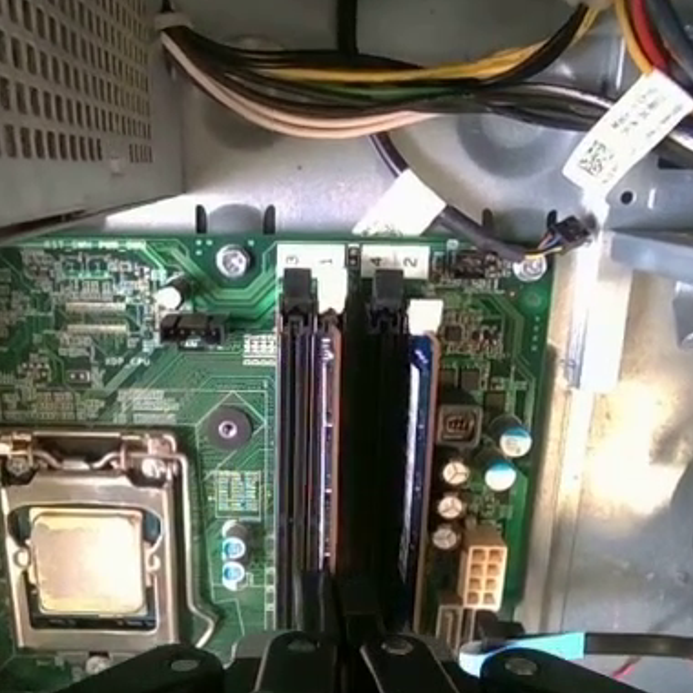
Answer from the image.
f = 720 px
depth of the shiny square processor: 196 mm
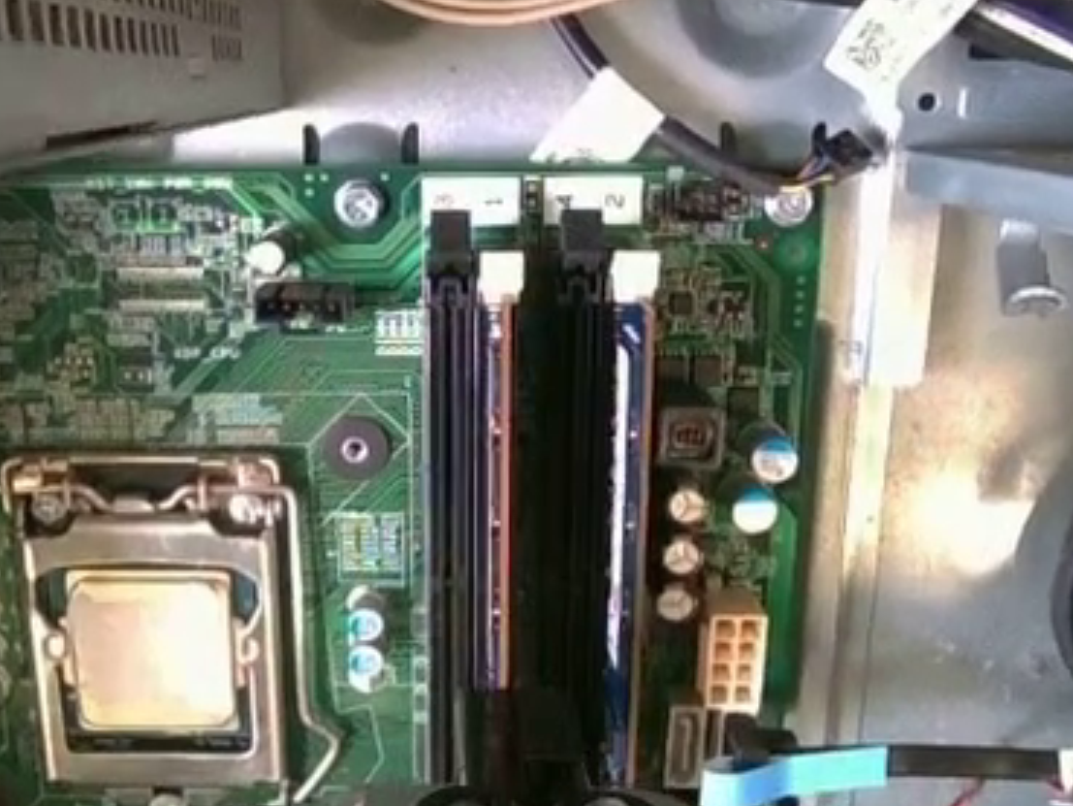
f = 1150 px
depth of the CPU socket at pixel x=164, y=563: 207 mm
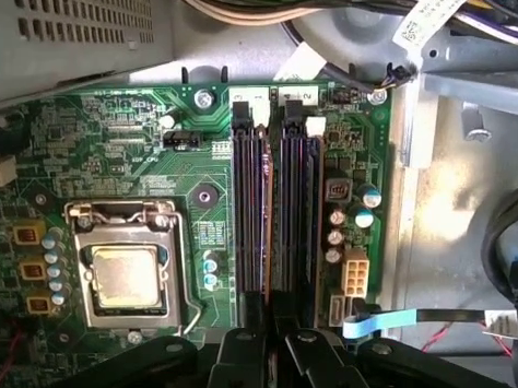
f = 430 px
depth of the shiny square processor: 201 mm
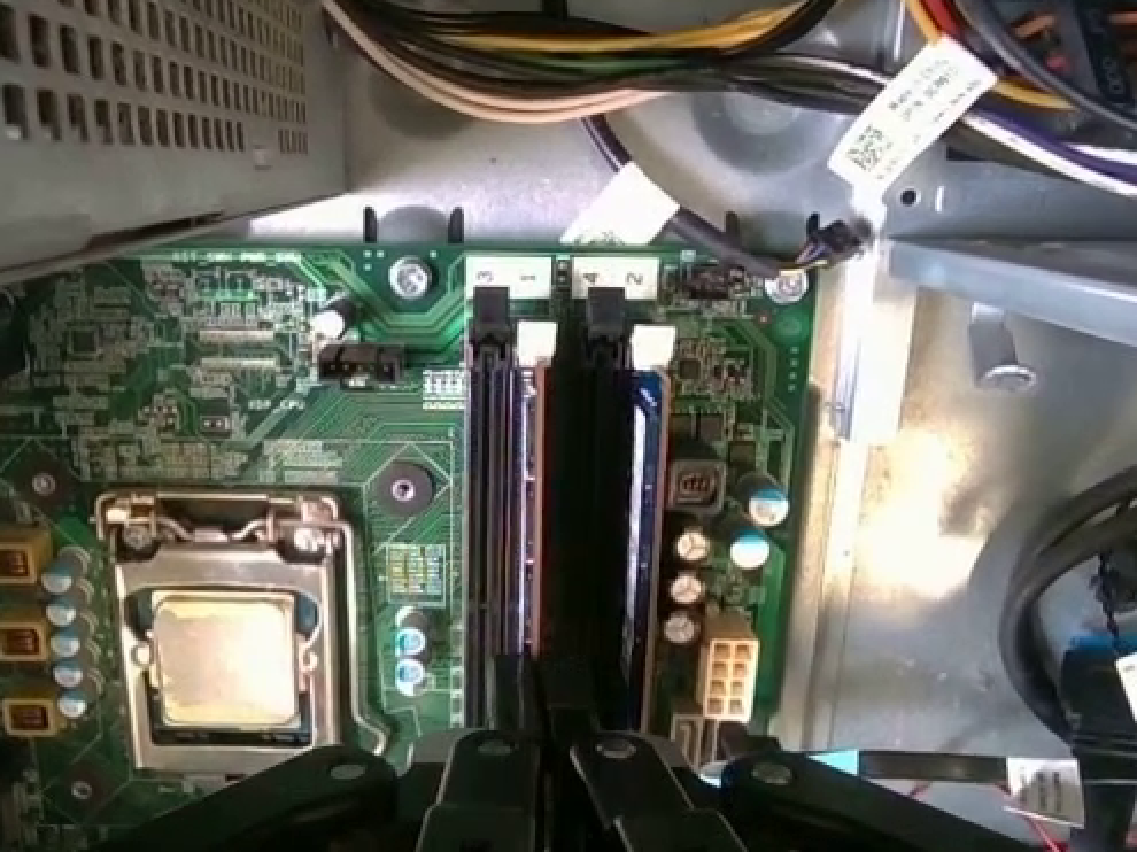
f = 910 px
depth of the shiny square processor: 192 mm
